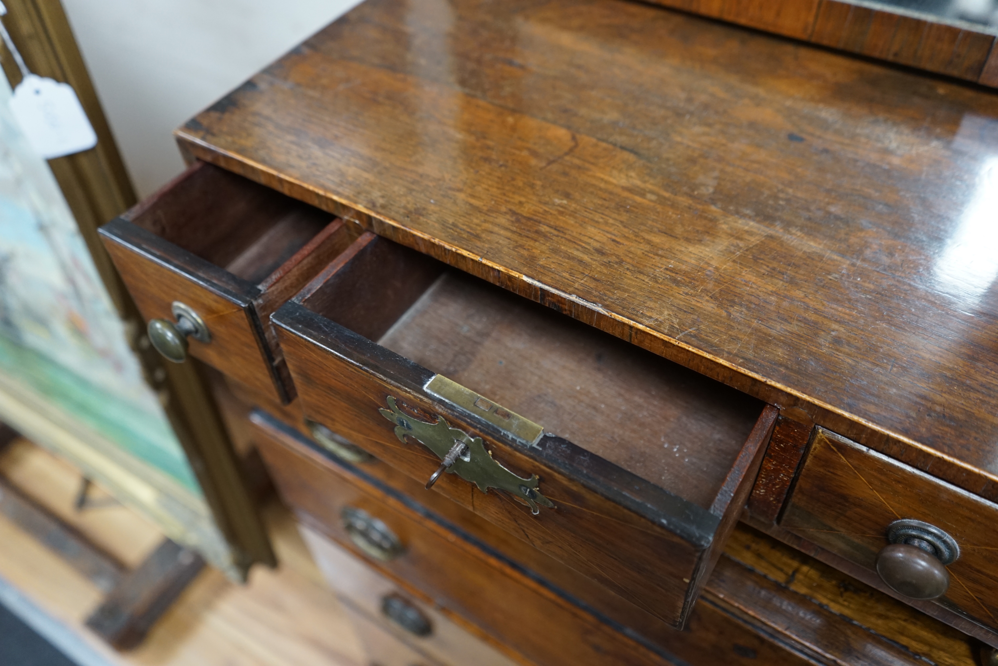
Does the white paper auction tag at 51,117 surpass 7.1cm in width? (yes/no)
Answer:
No
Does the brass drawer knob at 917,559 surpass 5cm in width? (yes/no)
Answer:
No
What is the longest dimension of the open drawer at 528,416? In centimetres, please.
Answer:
22.5cm
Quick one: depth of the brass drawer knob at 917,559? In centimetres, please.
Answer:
44.3cm
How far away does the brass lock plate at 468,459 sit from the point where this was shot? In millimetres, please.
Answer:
471mm
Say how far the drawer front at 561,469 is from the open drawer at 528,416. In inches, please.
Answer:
3.6in
